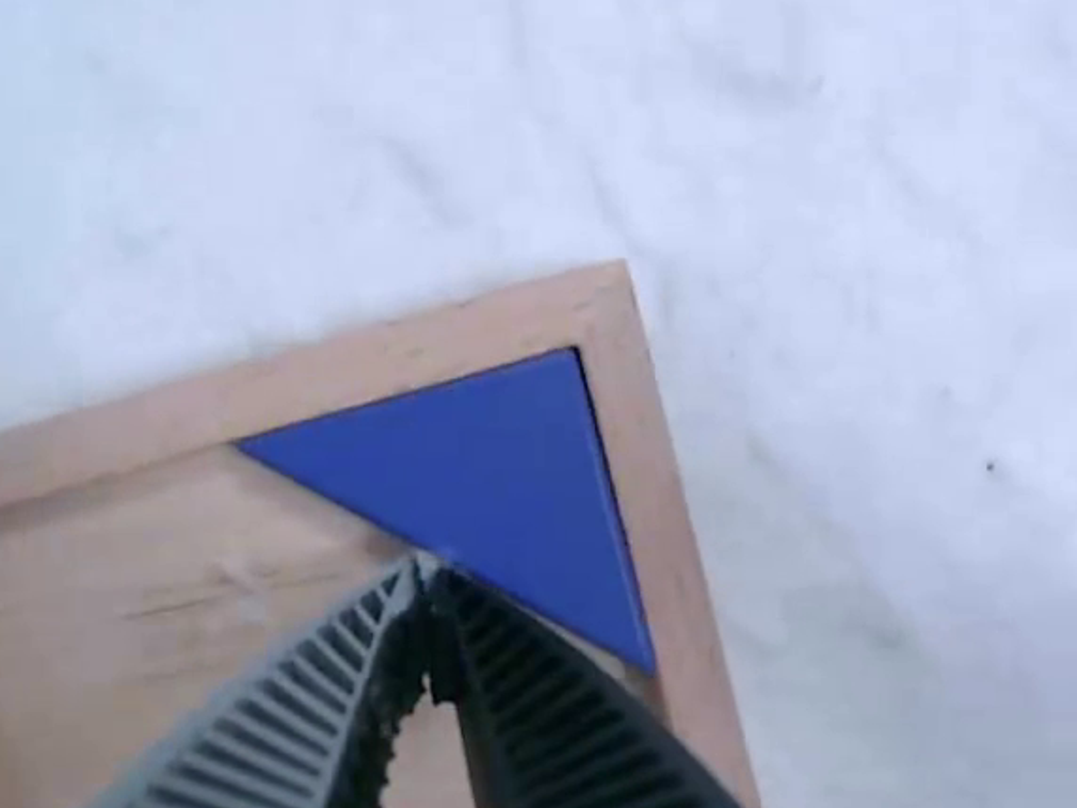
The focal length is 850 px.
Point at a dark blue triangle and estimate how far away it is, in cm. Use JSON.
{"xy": [481, 466], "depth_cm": 12.3}
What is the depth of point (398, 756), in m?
0.127
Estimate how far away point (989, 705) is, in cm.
13.0
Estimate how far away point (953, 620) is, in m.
0.129
